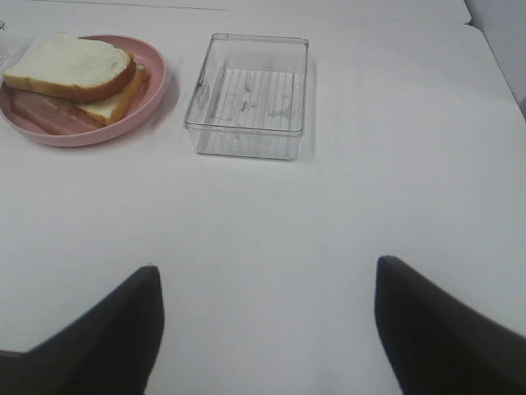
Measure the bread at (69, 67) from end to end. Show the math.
Actual span ≈ 13.0 cm
Endpoints: (22, 57), (130, 80)
Apparent span = √((130 − 22)² + (80 − 57)²) = 110 px
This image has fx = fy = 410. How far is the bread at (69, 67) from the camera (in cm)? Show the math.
Depth = focal length × actual span / apparent span = 410 × 13.0 / 110 = 48.5 cm
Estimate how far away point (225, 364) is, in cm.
33.1
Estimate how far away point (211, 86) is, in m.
0.554
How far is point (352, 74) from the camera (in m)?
0.578
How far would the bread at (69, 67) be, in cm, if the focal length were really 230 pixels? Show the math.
Depth = focal length × actual span / apparent span = 230 × 13.0 / 110 = 27.2 cm
